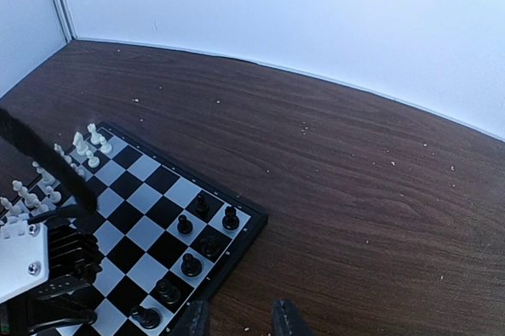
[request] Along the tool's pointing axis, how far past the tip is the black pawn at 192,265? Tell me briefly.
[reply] It's 13.3cm.
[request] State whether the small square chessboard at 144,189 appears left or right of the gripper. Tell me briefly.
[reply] Looks like left.
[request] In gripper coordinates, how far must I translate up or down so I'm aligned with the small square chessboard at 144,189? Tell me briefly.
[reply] The gripper should go 7.4cm down.
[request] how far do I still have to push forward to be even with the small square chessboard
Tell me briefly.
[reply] I'd say 22.0cm.
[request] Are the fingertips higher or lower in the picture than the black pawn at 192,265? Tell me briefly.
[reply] In the picture, the fingertips appear lower than the black pawn at 192,265.
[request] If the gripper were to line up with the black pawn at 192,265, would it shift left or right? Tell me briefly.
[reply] That's left.
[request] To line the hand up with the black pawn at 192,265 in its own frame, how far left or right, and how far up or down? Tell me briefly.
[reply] Go 4.4cm left and 10.7cm down.
